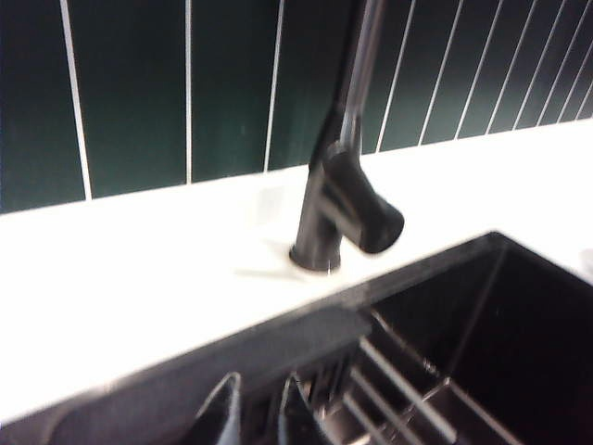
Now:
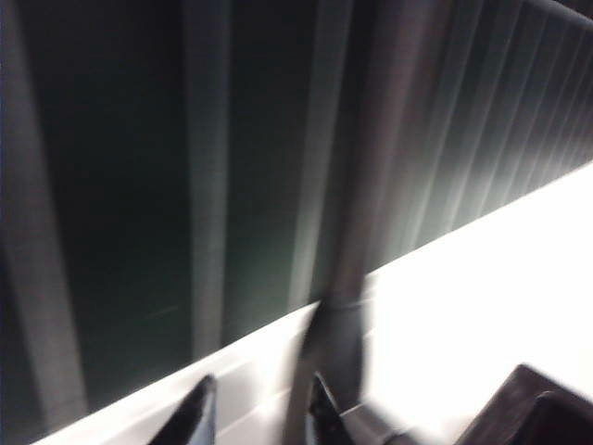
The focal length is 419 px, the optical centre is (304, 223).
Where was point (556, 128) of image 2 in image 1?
[574, 64]
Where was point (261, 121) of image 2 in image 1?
[306, 13]
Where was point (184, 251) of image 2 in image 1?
[256, 91]
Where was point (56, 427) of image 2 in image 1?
[184, 183]
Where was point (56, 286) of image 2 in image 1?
[193, 92]
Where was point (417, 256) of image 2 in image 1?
[426, 150]
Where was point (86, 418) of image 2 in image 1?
[198, 184]
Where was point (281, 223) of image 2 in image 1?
[316, 89]
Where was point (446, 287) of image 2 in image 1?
[452, 185]
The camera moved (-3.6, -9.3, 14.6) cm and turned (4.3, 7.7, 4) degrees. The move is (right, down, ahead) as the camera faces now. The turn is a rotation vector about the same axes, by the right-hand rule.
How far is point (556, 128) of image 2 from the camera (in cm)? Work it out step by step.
In image 1: (574, 64)
Lens distortion: small
Corrected for the turn = (574, 64) rotated by (-4.3, -7.7, -4) degrees = (485, 94)
Shift in x = 485 - 556 = -71 px
Pixels from centre = 485 - 304 = 181 px
Depth = (focal length * move right - pixels from centre * move ahead) / shift = (419 * (-3.6) - 181 * 14.6) / (-71) = (-1508.4 - 2642.6) / (-71) = -4151 / (-71) = 58.5 cm
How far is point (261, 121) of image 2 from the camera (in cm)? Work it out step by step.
In image 1: (306, 13)
Lens distortion: small
Corrected for the turn = (306, 13) rotated by (-4.3, -7.7, -4) degrees = (237, 51)
Shift in y = 51 - 121 = -70 px
Pixels from centre = 51 - 223 = -172 px
Depth = (focal length * move down - pixels from centre * move ahead) / shift = (419 * (-9.3) - (-172) * 14.6) / (-70) = (-3896.7 - (-2511.2)) / (-70) = -1385.5 / (-70) = 19.8 cm
